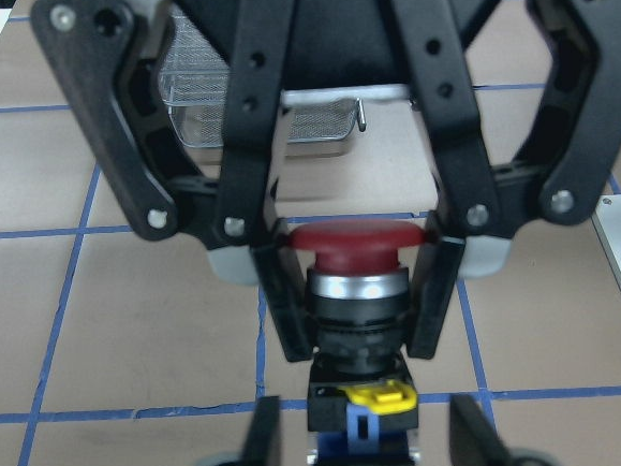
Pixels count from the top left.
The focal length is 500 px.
[INFO] point (352, 392) z-depth: 5.2 in
[INFO] 3D distance between point (124, 67) and point (352, 392): 3.9 in
[INFO] range delta point (156, 366) minus point (404, 414): 16.7 in
[INFO] point (429, 151) distance from point (156, 366): 20.1 in
[INFO] point (341, 87) camera range: 4.4 in
